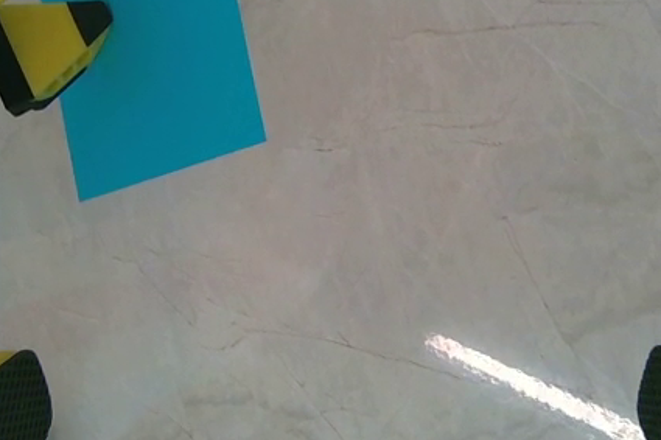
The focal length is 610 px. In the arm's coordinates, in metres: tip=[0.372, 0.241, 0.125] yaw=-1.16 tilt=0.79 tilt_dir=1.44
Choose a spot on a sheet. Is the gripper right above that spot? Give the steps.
Sheet: at (162, 39)
Going straight down, the gripper lands at: (596, 243)
Gap right in the picture ≈ -0.219 m
Gap up in the picture ≈ 0.075 m
Picture right, in the arm's axes = (cos(yaw), sin(yaw)) = (cos(-1.16), sin(-1.16)) = (0.399, -0.917)
Picture up, in the arm's axes = (-sin(yaw), cos(yaw)) = (0.917, 0.399)
Move = gap right * picture right + gap up * picture up = -0.219 * (0.399, -0.917) + 0.075 * (0.917, 0.399) = (-0.019, 0.231) m
Goal = tip + move = (0.372, 0.241) + (-0.019, 0.231) = (0.353, 0.472) m
Length of the move = sqrt((-0.019)^2 + 0.231^2) = 0.232 m
Lined up (within 0.02 m)? 0.232 >= 0.02, so no
